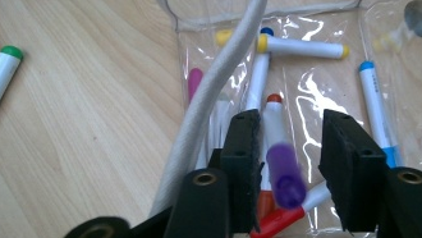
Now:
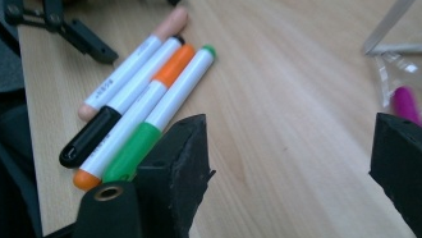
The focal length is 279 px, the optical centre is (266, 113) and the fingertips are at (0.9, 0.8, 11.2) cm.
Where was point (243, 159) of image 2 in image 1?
[58, 151]
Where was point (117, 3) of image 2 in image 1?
out of view
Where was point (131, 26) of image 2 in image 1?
out of view
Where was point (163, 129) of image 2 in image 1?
out of view
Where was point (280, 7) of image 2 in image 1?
out of view
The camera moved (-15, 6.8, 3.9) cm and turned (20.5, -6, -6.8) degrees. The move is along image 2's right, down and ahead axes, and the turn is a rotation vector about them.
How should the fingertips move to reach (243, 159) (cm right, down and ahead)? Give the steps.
In image 1: (58, 151)
Lens distortion: small
With the camera's turn undone = (58, 151) rotated by (-20.5, 6, 6.8) degrees = (74, 230)
Parallax in x = 74 - 243 = -169 px
Pixels from centre = 74 - 266 = -192 px
Depth = (focal length · move right - pixels from centre · move ahead) / parallax = (279 · (-15) - (-192) · 3.9) / (-169) = (-4185 - (-748.8)) / (-169) = -3436.2 / (-169) = 20.3 cm
Right of the camera = (x - centre x) · depth / focal length = (243 - 266) · 20.3 / 279 = -1.7 cm
Down from the camera = (y - centre y) · depth / focal length = (159 - 113) · 20.3 / 279 = 3.3 cm
From the fingertips = (right, down, depth) - fingertips = (-1.7, 3.3, 20.3) - (0.9, 0.8, 11.2) = (-2.6, 2.5, 9.1) cm
Between the fingers? no
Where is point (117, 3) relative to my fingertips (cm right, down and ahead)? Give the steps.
In image 1: out of view, so can't triangulate
Depth ≈ 28.7 cm
Right of the camera ≈ -15.5 cm
Down from the camera ≈ -11.5 cm
From the fingertips = (right, down, depth) - fingertips = (-15.5, -11.5, 28.7) - (0.9, 0.8, 11.2) = (-16.4, -12.3, 17.5) cm
Between the fingers? no
